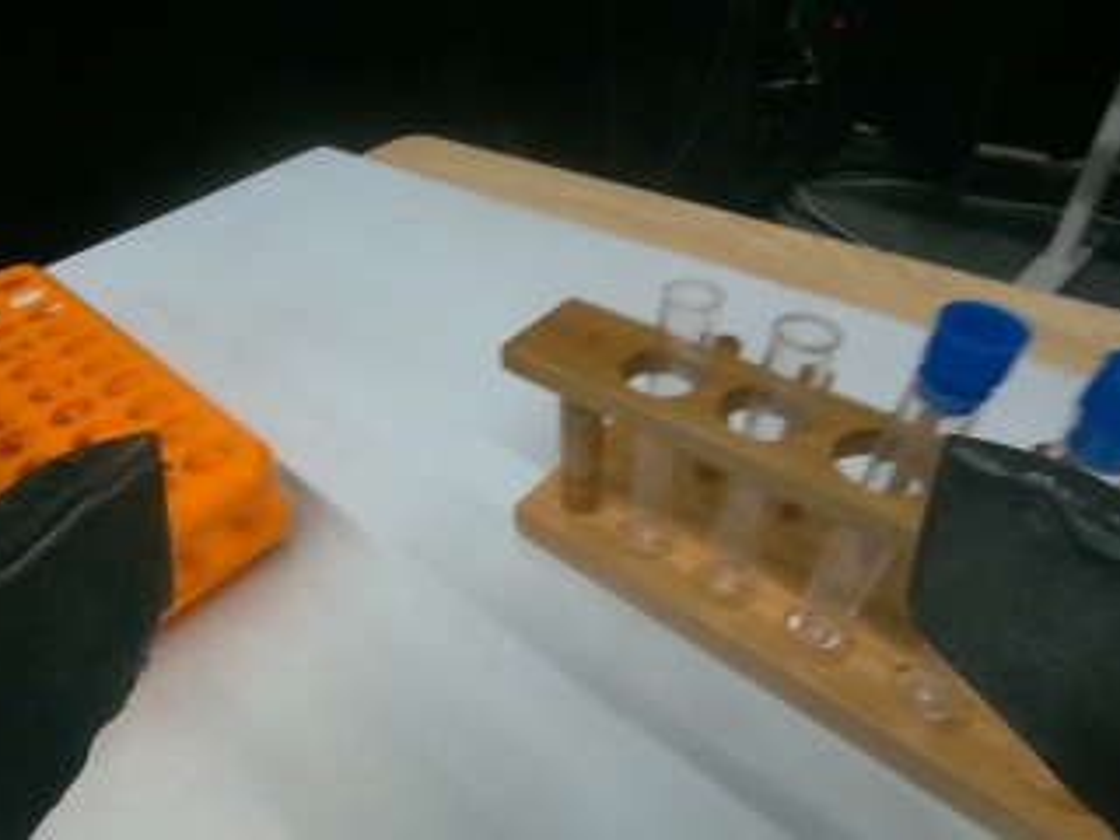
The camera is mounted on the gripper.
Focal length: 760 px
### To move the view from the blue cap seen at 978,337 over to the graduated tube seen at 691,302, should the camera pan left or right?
Left

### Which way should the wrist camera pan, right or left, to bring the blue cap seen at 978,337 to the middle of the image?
Right

